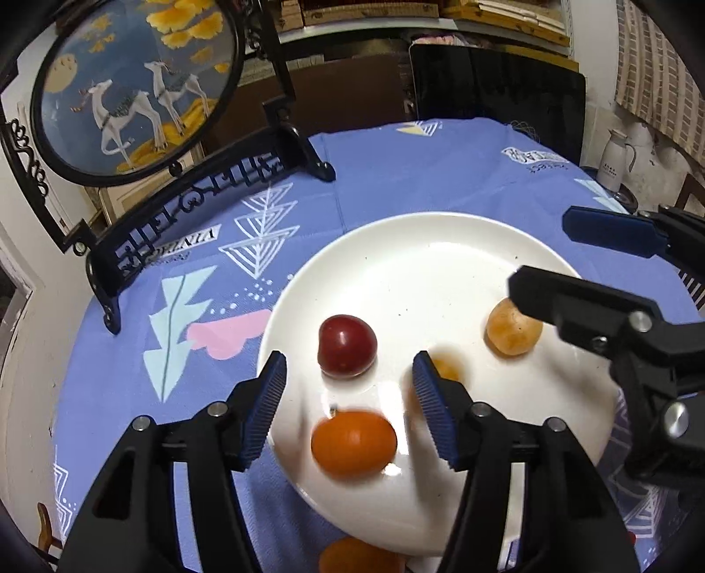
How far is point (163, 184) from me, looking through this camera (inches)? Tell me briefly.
The depth of point (163, 184) is 11.2 in.
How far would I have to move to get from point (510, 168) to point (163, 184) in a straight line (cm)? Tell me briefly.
The 3D distance between point (510, 168) and point (163, 184) comes to 49.2 cm.
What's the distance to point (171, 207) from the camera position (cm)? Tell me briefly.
Point (171, 207) appears at a camera distance of 30.8 cm.
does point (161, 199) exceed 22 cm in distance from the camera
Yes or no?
yes
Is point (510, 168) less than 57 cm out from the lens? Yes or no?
yes
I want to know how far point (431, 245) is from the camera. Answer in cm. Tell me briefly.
Point (431, 245) sits 23.3 cm from the camera.
